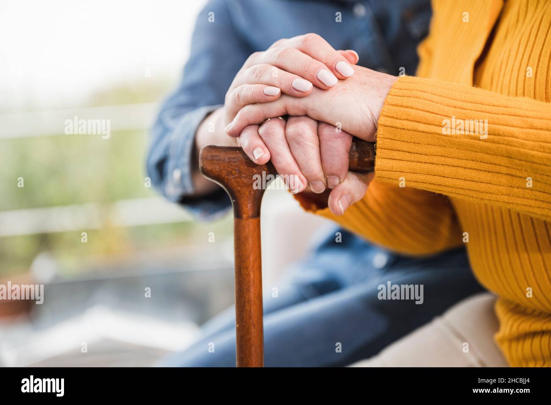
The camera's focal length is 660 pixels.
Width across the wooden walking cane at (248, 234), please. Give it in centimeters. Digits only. 14.5
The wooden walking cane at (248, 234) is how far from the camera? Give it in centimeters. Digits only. 47.7
